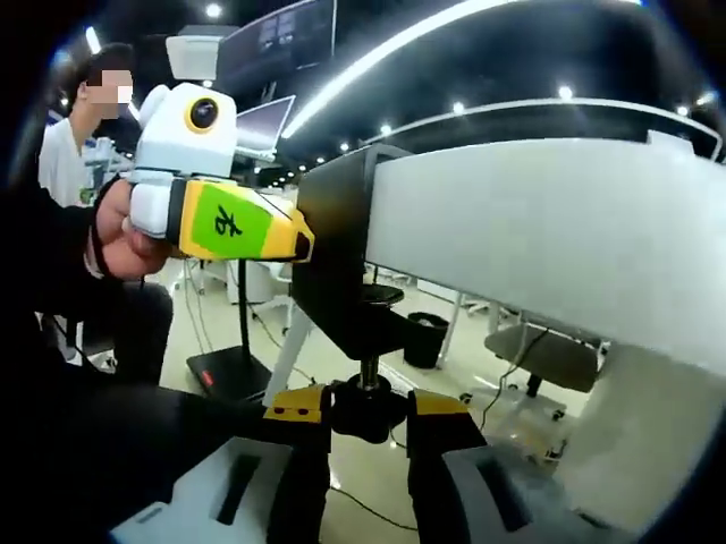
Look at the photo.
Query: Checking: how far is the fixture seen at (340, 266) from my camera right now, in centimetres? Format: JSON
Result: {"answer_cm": 6.3}
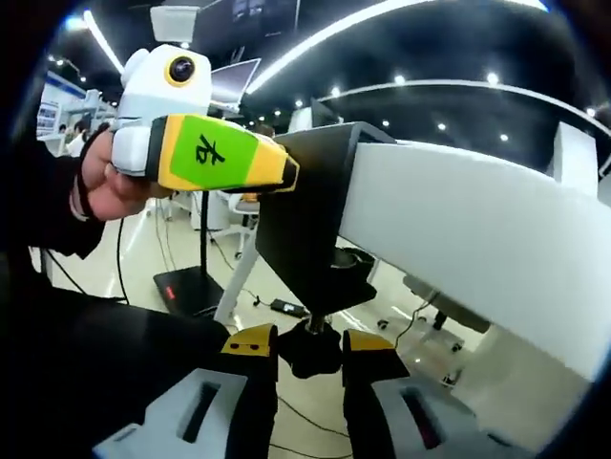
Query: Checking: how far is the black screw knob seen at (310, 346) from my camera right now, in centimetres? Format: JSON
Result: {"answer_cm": 9.4}
